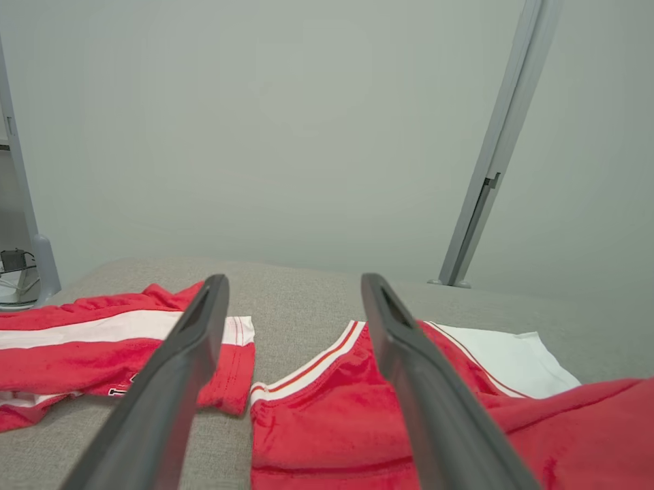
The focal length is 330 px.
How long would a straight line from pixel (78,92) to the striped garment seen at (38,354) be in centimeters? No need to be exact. About 60 cm
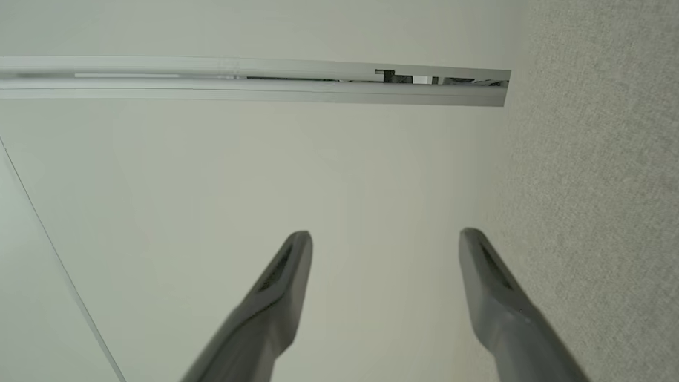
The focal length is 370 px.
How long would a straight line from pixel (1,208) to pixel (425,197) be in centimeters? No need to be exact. About 90 cm
